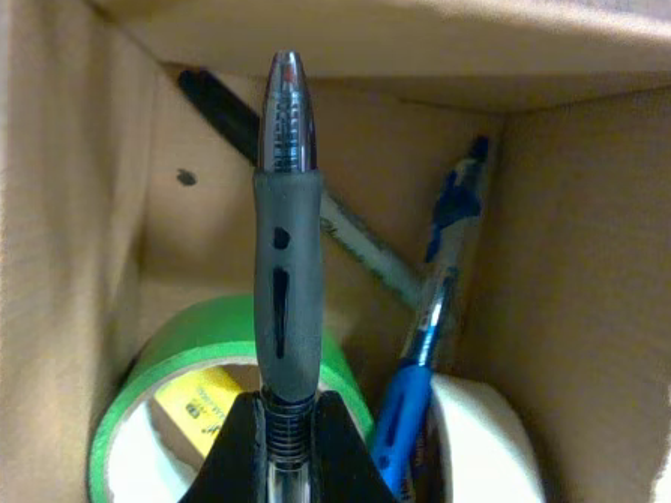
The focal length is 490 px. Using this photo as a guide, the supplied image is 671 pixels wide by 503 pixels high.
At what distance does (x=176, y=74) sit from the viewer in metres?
0.17

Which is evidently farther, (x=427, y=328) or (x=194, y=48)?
(x=427, y=328)

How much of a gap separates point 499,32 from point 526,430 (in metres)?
0.12

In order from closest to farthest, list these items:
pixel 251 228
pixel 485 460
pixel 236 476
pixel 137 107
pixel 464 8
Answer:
pixel 236 476 → pixel 464 8 → pixel 485 460 → pixel 137 107 → pixel 251 228

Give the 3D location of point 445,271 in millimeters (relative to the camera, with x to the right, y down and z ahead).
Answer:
(38, 7, 173)

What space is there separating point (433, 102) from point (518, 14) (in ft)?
0.31

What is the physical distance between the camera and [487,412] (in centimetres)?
14.8

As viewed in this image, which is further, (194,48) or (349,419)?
(194,48)

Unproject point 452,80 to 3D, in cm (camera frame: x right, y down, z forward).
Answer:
(3.3, -4.9, 14.1)

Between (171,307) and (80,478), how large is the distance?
0.07 m

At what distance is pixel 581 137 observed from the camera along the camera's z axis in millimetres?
147

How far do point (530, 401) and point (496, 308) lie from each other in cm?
3.6

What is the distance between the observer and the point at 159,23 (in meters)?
0.12

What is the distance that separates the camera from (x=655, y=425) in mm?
116

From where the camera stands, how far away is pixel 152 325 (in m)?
0.19

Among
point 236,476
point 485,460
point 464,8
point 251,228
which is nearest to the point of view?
point 236,476

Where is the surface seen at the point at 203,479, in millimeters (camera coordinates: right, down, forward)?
(-17, 29, 61)

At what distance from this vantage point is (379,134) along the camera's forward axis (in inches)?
7.25

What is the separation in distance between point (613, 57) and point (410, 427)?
0.12 m

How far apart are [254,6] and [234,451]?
0.272 feet

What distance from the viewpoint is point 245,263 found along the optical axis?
0.614 ft

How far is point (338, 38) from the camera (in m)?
0.11
